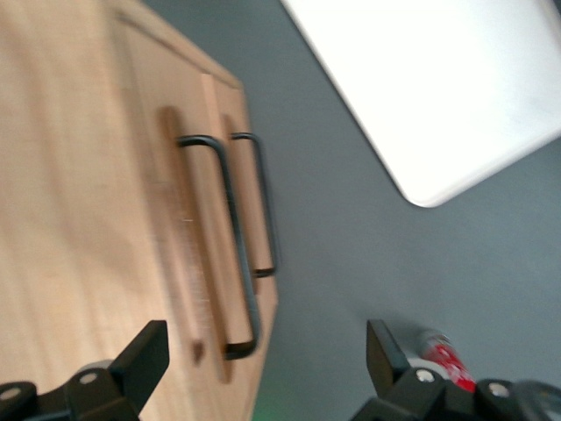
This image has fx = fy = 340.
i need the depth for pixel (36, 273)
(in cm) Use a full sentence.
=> Pixel (36, 273) lies at roughly 19.3 centimetres from the camera.
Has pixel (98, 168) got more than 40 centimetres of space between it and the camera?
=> No
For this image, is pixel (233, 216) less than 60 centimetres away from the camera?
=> Yes
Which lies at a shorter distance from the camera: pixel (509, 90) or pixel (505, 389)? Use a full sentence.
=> Looking at pixel (509, 90) and pixel (505, 389), what sits nearer the lens is pixel (505, 389).
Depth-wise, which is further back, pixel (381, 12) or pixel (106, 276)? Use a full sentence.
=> For pixel (381, 12) versus pixel (106, 276), the deeper object is pixel (381, 12).
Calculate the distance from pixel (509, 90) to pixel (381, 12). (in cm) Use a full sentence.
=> Measured point to point, pixel (509, 90) and pixel (381, 12) are 20.4 centimetres apart.
